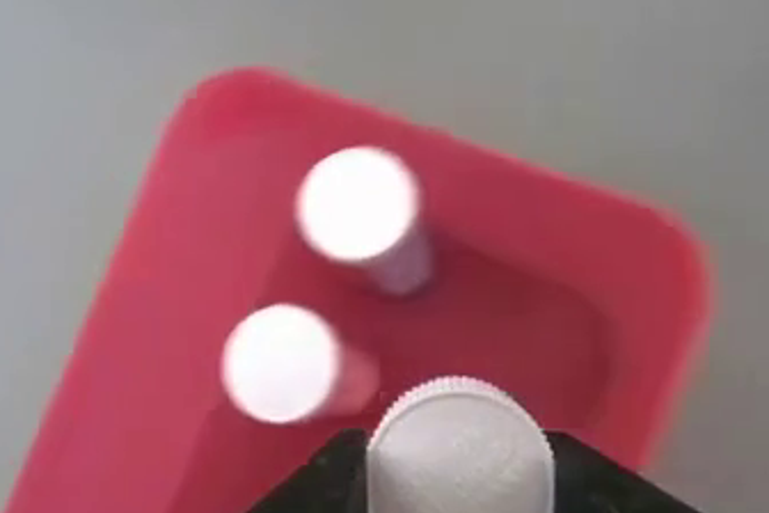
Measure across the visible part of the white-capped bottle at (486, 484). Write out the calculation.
True span ≈ 2.3 cm
Edges: (367, 484), (555, 484)
Span in the image = 555 - 367 = 188 px
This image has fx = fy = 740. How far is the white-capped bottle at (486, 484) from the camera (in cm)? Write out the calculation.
Depth = focal length * true span / span in the image = 740 * 2.3 / 188 = 9.1 cm
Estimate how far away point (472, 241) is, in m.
0.221
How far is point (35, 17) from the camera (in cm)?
26.0
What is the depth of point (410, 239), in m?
0.170
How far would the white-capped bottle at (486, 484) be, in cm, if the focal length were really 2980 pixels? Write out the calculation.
Depth = focal length * true span / span in the image = 2980 * 2.3 / 188 = 36.5 cm
